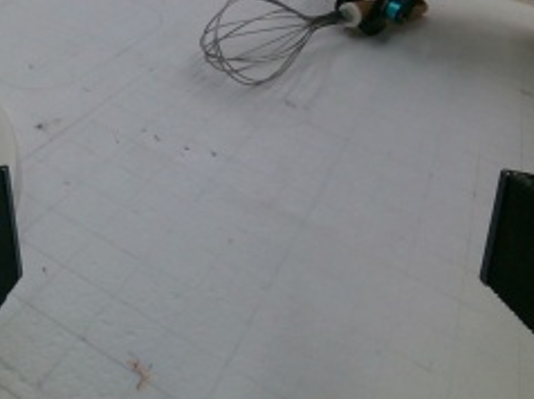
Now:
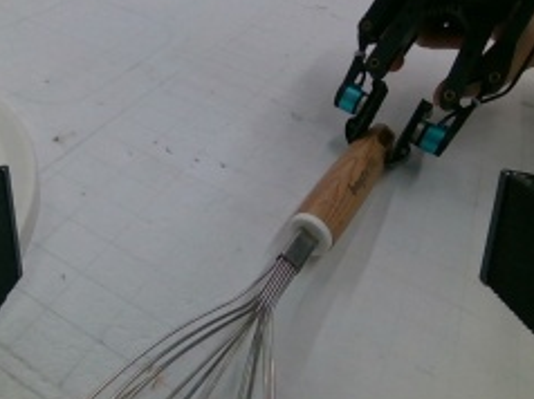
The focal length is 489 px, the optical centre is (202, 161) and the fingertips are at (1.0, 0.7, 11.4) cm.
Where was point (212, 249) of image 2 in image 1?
[202, 241]
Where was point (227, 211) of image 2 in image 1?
[218, 201]
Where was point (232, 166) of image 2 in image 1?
[223, 155]
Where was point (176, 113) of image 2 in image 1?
[165, 99]
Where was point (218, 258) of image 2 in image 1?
[208, 250]
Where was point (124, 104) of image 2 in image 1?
[111, 90]
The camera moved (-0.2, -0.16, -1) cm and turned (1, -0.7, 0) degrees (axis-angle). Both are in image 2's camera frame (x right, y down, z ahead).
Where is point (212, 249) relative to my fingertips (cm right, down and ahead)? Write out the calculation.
In image 1: (202, 241)
Lens distortion: small
Corrected for the turn = (202, 241) rotated by (-1, 0.7, 0) degrees = (208, 250)
Disparity in x = 208 - 212 = -4 px, too small to triangulate
Depth ≈ 21.7 cm
Right of the camera = (x - centre x) × depth / focal length = (212 - 202) × 21.7 / 489 = 0.4 cm
Down from the camera = (y - centre y) × depth / focal length = (249 - 161) × 21.7 / 489 = 3.9 cm
Offset = (right, down, depth) - fingertips = (0.4, 3.9, 21.7) - (1.0, 0.7, 11.4) = (-0.6, 3.2, 10.3) cm
If I closed now, would that point be between the fingertips? no
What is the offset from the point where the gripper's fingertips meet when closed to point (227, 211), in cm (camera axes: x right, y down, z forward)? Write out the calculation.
In image 1: (218, 201)
Lens distortion: small
Corrected for the turn = (218, 201) rotated by (-1, 0.7, 0) degrees = (224, 210)
Disparity in x = 224 - 227 = -3 px, too small to triangulate
Depth ≈ 23.6 cm
Right of the camera = (x - centre x) × depth / focal length = (227 - 202) × 23.6 / 489 = 1.2 cm
Down from the camera = (y - centre y) × depth / focal length = (211 - 161) × 23.6 / 489 = 2.4 cm
Offset = (right, down, depth) - fingertips = (1.2, 2.4, 23.6) - (1.0, 0.7, 11.4) = (0.2, 1.7, 12.2) cm
If I closed now, would that point be between the fingertips? no
